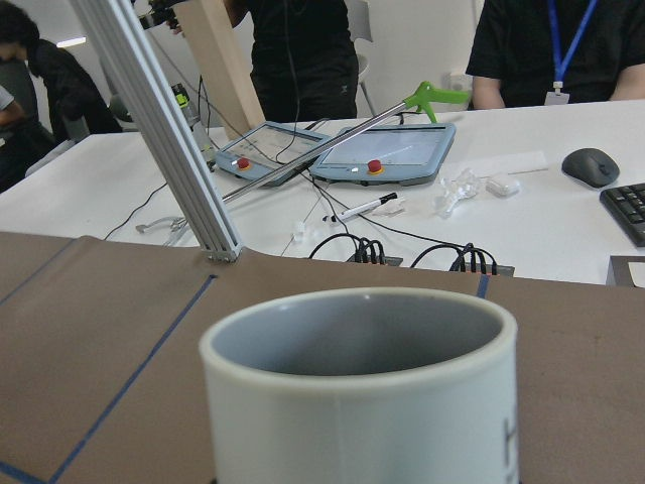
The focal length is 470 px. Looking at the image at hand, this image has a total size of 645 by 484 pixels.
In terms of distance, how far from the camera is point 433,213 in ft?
2.910

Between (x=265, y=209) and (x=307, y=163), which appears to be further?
(x=307, y=163)

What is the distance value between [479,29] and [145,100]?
1.130 meters

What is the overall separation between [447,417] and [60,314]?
0.769 metres

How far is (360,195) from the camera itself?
0.998 meters

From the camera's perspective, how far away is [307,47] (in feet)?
5.029

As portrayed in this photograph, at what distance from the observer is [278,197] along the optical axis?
1081 millimetres

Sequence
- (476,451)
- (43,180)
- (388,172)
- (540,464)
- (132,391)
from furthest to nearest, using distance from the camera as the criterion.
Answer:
(43,180)
(388,172)
(132,391)
(540,464)
(476,451)

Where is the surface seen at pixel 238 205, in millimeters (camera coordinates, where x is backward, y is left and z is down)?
(-1098, 201, -83)

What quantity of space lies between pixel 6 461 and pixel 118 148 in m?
1.286

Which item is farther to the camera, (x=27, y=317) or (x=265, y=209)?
(x=265, y=209)

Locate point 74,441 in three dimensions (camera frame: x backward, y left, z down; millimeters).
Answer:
(-549, 295, 237)

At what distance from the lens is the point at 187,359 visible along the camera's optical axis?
1.998 ft

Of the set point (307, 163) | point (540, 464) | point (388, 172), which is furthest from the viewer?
point (307, 163)

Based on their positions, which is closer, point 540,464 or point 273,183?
point 540,464

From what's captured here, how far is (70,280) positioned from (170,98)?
434 mm

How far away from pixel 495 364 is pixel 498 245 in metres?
0.651

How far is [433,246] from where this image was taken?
763 millimetres

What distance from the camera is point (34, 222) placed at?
51.83 inches

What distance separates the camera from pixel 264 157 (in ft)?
3.922

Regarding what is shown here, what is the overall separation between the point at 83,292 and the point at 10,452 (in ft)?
0.943

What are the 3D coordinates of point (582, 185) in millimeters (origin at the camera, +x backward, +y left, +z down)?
(-842, -467, -100)

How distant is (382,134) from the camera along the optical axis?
1.134m
